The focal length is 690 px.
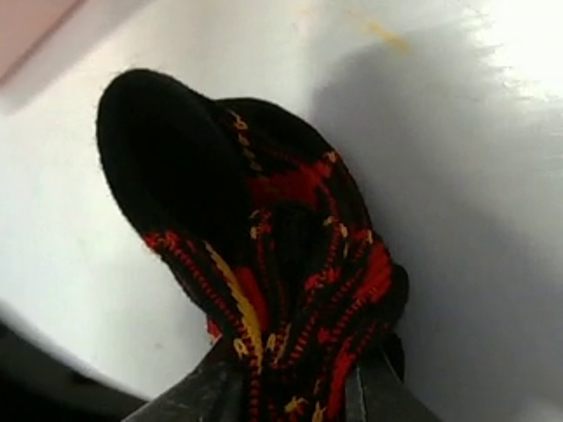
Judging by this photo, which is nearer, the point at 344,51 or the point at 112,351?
the point at 344,51

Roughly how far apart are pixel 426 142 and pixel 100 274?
21.3 cm

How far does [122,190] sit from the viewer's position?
0.444ft

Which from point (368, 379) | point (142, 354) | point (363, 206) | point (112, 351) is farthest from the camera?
point (112, 351)

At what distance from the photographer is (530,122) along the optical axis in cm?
12.3

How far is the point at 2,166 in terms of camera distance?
0.401 m

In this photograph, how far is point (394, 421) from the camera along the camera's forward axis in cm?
8.7

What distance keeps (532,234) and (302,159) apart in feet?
0.168

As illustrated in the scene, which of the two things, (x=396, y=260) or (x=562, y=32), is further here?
(x=396, y=260)

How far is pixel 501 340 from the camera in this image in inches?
5.49

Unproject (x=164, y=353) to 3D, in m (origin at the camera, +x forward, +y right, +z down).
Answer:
(0.283, -0.048, 0.059)

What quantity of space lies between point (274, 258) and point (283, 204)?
13 mm

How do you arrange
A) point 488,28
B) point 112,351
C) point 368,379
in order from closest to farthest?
point 368,379 → point 488,28 → point 112,351

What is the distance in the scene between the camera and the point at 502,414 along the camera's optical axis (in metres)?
0.143

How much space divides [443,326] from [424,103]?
1.96 inches

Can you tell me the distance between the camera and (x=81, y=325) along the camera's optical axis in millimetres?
359

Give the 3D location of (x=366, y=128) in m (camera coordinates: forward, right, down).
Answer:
(0.158, 0.020, -0.019)

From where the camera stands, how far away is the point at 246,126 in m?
0.148

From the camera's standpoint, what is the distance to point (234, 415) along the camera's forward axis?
0.090 m

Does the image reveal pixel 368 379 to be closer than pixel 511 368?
Yes

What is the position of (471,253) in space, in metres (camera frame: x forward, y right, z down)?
(0.141, 0.040, 0.009)

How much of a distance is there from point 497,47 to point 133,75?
0.226 ft

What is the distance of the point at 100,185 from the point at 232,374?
200 mm
